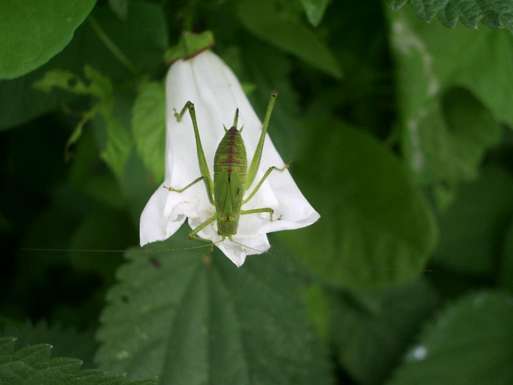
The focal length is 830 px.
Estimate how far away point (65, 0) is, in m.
0.132
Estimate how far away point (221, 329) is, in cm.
18.5
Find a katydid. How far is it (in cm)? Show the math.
Location: (229, 174)
Opposite edges: (222, 239), (237, 108)
Size in the image = sqrt((237 - 222)**2 + (239 - 108)**2) = 132 px
True size ~ 2.3 cm
Depth = focal length * true size / size in the image = 830 * 2.3 / 132 = 14.5 cm
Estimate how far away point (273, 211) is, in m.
0.135
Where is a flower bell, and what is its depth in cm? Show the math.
Location: (186, 166)
Opposite edges: (186, 60), (243, 260)
Size in the image = sqrt((243 - 186)**2 + (260 - 60)**2) = 208 px
True size ~ 3.5 cm
Depth = focal length * true size / size in the image = 830 * 3.5 / 208 = 14.0 cm
